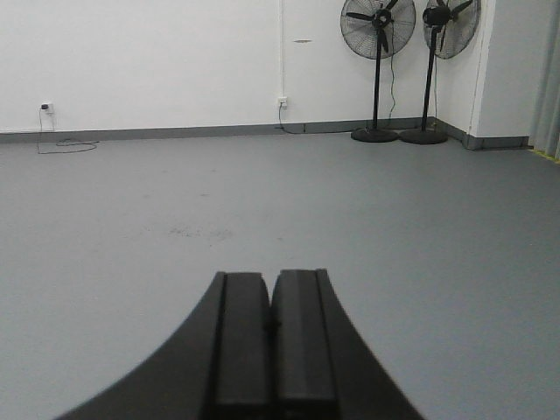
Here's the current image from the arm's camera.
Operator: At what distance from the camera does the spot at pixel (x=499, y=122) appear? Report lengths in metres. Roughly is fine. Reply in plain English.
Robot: 3.2 metres.
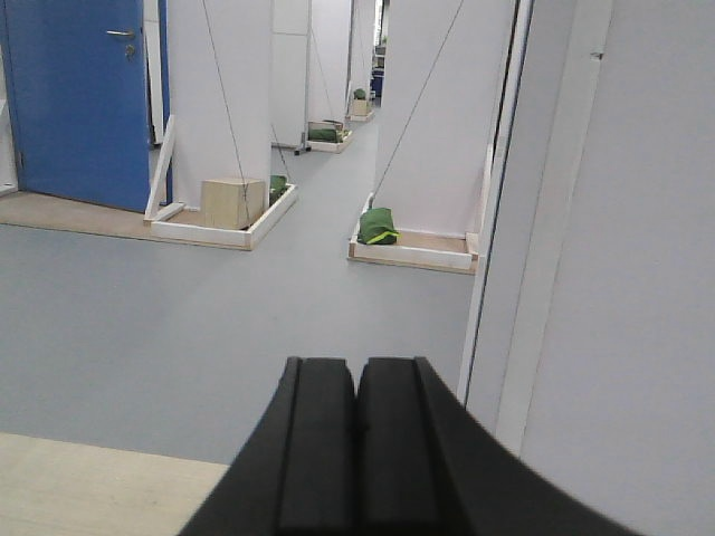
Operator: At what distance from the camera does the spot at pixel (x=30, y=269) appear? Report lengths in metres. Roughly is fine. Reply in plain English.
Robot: 2.5 metres.
